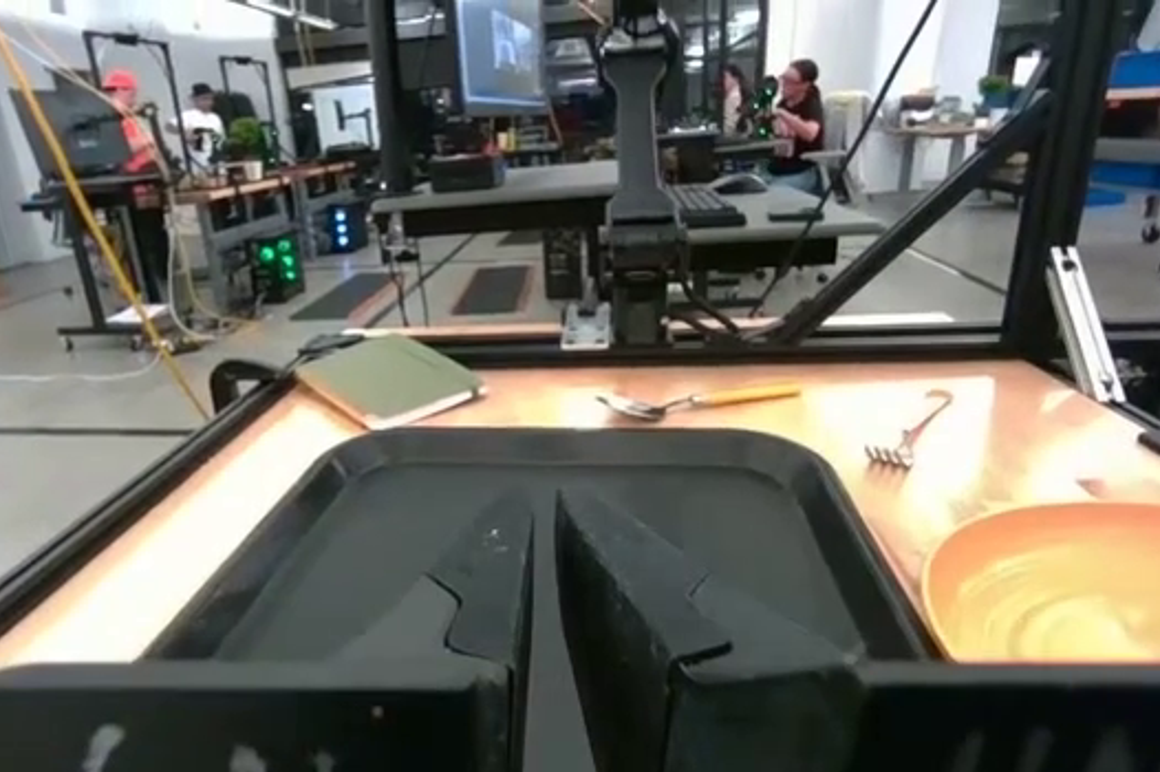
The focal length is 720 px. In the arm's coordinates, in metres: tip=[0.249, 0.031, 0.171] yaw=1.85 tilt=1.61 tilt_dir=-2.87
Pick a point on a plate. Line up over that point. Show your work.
Plate: at (1053, 574)
Going straight down, the gripper lands: below the image
Offset right in the image ≈ 0.274 m
Offset up in the image ≈ 0.223 m
Image right, in the arm's axes = (cos(yaw), sin(yaw)) = (cos(1.85), sin(1.85)) = (-0.276, 0.961)
Image up, in the arm's axes = (-sin(yaw), cos(yaw)) = (-0.961, -0.276)
Move = offset right * image right + offset up * image up = 0.274 * (-0.276, 0.961) + 0.223 * (-0.961, -0.276) = (-0.290, 0.202) m
New position = tip + move = (0.249, 0.031) + (-0.290, 0.202) = (-0.041, 0.233) m
Length of the move = sqrt((-0.290)^2 + 0.202^2) = 0.353 m
Lined up to begin with (within 0.02 m)? 0.353 >= 0.02, so no
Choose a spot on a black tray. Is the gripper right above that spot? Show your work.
Black tray: at (739, 495)
Going straight down, the gripper lands: below the image
Offset right in the image ≈ 0.149 m
Offset up in the image ≈ 0.330 m
Image right, in the arm's axes = (cos(yaw), sin(yaw)) = (cos(1.85), sin(1.85)) = (-0.276, 0.961)
Image up, in the arm's axes = (-sin(yaw), cos(yaw)) = (-0.961, -0.276)
Move = offset right * image right + offset up * image up = 0.149 * (-0.276, 0.961) + 0.330 * (-0.961, -0.276) = (-0.358, 0.052) m
New position = tip + move = (0.249, 0.031) + (-0.358, 0.052) = (-0.109, 0.083) m
Length of the move = sqrt((-0.358)^2 + 0.052^2) = 0.362 m
Lined up (within 0.02 m)? 0.362 >= 0.02, so no
